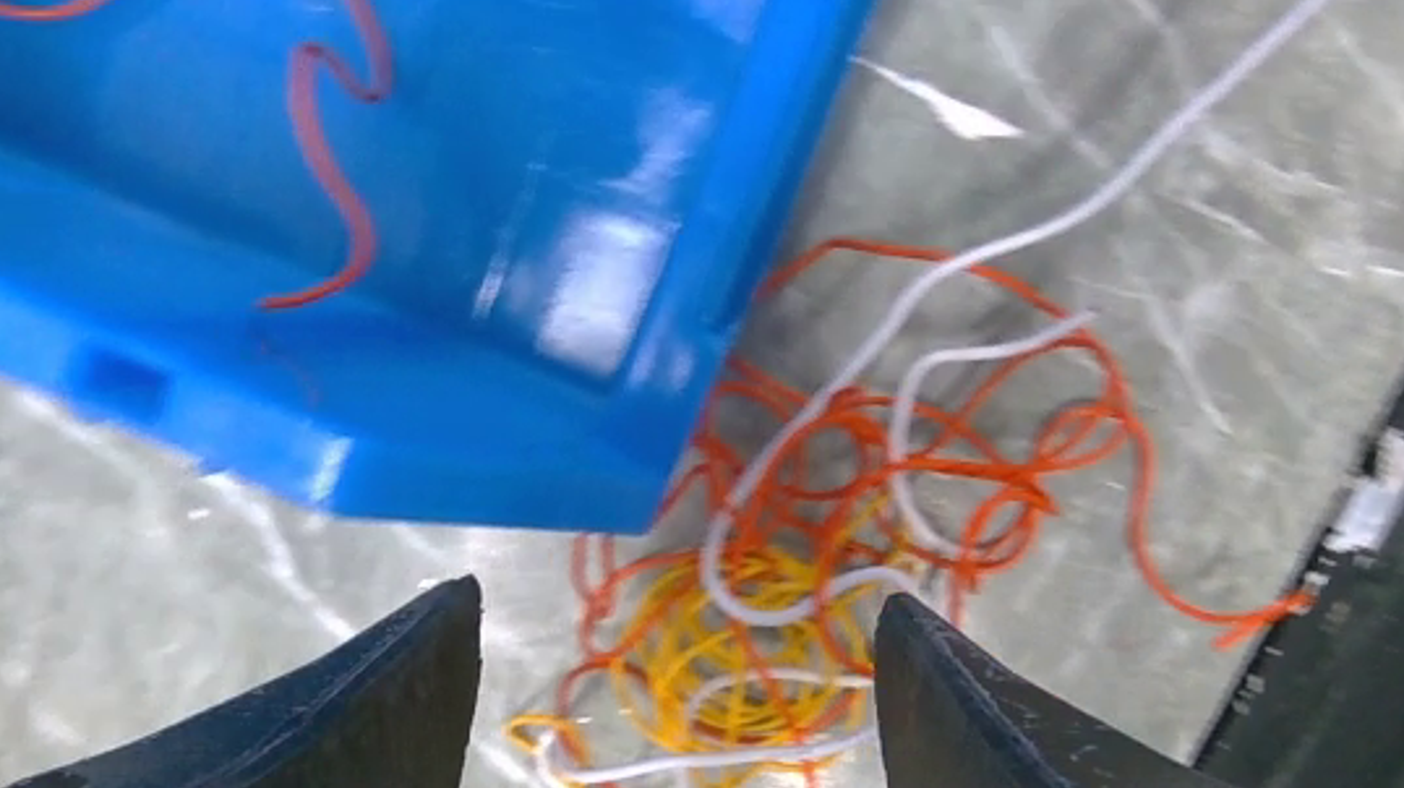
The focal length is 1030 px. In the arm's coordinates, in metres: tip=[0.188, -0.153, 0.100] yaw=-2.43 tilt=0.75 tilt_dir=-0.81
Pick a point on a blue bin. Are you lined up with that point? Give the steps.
Blue bin: at (625, 35)
Spot straight below the gripper: (714, 517)
Offset right in the picture ≈ -0.020 m
Offset up in the picture ≈ 0.107 m
Picture right, in the arm's axes = (cos(yaw), sin(yaw)) = (cos(-2.43), sin(-2.43)) = (-0.757, -0.653)
Picture up, in the arm's axes = (-sin(yaw), cos(yaw)) = (0.653, -0.757)
Move = offset right * picture right + offset up * picture up = -0.020 * (-0.757, -0.653) + 0.107 * (0.653, -0.757) = (0.085, -0.068) m
Target = tip + move = (0.188, -0.153) + (0.085, -0.068) = (0.273, -0.221) m
Length of the move = sqrt(0.085^2 + (-0.068)^2) = 0.109 m
Lined up (within 0.02 m)? 0.109 >= 0.02, so no
